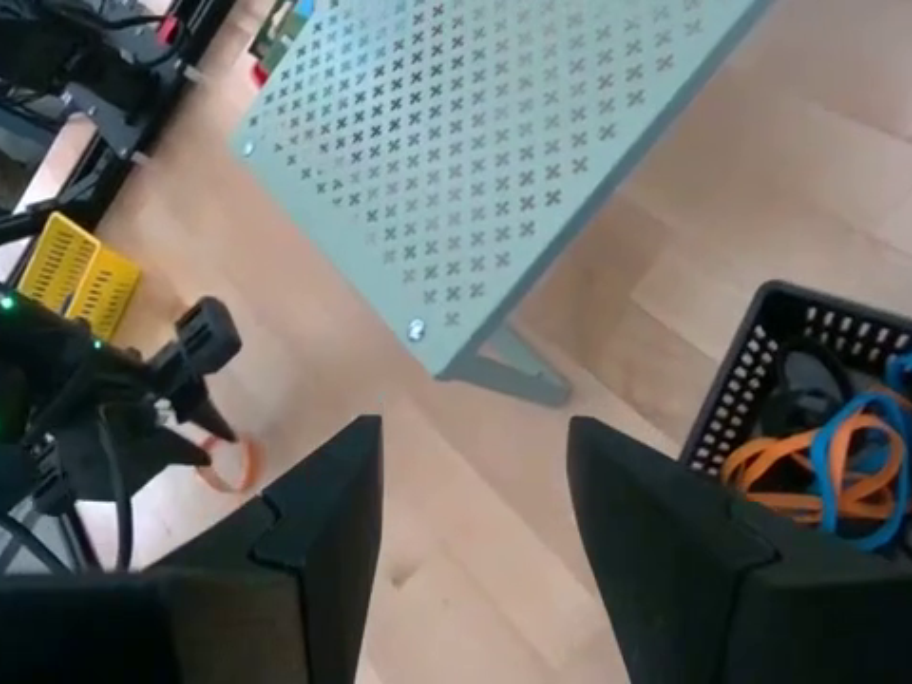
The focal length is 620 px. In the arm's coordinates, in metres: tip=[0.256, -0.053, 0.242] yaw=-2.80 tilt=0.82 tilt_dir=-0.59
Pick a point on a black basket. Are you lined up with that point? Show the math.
Black basket: pixel (865, 333)
Where the gripper would land if lowered vertically: (712, 484)
Offset right in the image ≈ 0.074 m
Offset up in the image ≈ 0.061 m
Image right, in the arm's axes = (cos(yaw), sin(yaw)) = (cos(-2.80), sin(-2.80)) = (-0.942, -0.335)
Image up, in the arm's axes = (-sin(yaw), cos(yaw)) = (0.335, -0.942)
Move = offset right × image right + offset up × image up = 0.074 × (-0.942, -0.335) + 0.061 × (0.335, -0.942) = (-0.049, -0.082) m
New position = tip + move = (0.256, -0.053) + (-0.049, -0.082) = (0.207, -0.135) m
Length of the move = √((-0.049)² + (-0.082)²) = 0.096 m
Lined up (within 0.02 m)? 0.096 ≥ 0.02, so no
